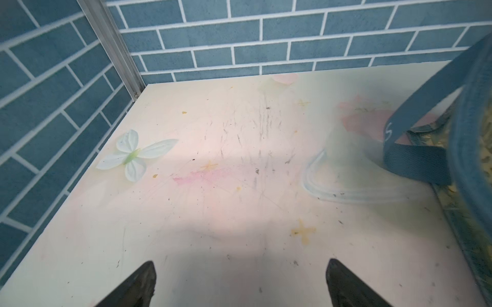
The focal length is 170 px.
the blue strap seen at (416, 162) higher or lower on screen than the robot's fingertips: higher
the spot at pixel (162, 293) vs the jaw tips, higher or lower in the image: lower
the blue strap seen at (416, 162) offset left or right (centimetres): 21 right
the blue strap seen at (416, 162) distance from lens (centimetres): 20
